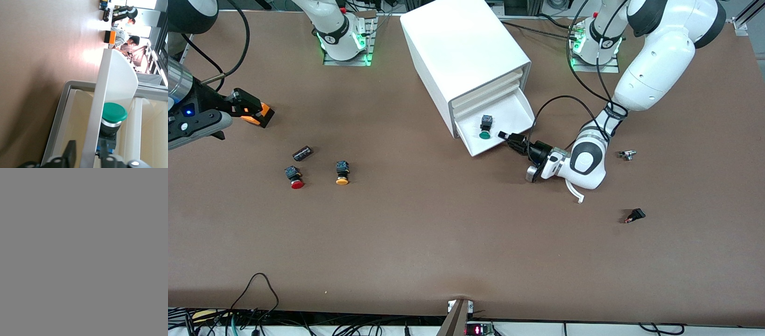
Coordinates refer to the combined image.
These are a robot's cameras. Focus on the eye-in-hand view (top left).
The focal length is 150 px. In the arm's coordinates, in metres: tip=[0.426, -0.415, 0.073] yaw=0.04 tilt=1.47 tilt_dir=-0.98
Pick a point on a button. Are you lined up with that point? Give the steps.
Button: at (113, 114)
Spot straight below the gripper: (20, 136)
Offset right in the image ≈ 0.044 m
Offset up in the image ≈ 0.001 m
Image right, in the arm's axes = (cos(yaw), sin(yaw)) = (cos(0.04), sin(0.04)) = (0.999, 0.040)
Image up, in the arm's axes = (-sin(yaw), cos(yaw)) = (-0.040, 0.999)
Move = offset right × image right + offset up × image up = 0.044 × (0.999, 0.040) + 0.001 × (-0.040, 0.999) = (0.044, 0.003) m
Target = tip + move = (0.426, -0.415) + (0.044, 0.003) = (0.470, -0.412) m
Distance to move = √(0.044² + 0.003²) = 0.044 m
Lined up (within 0.02 m)? 0.044 ≥ 0.02, so no
